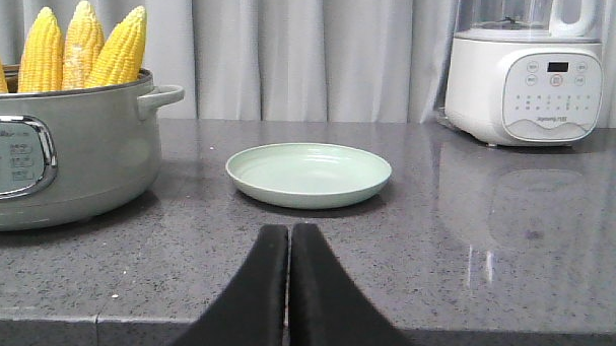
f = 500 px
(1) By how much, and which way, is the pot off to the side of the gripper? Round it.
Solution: 0.20 m left
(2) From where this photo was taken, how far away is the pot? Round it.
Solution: 0.45 m
